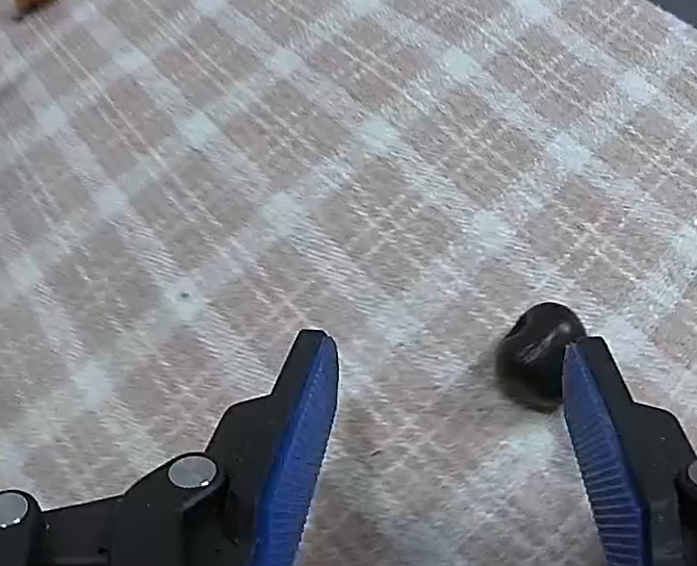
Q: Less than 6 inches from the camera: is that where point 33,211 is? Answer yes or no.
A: No.
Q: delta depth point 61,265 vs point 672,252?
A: 1.1 inches.
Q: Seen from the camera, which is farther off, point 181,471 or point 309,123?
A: Point 309,123.
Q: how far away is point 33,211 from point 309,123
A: 4.1 inches.
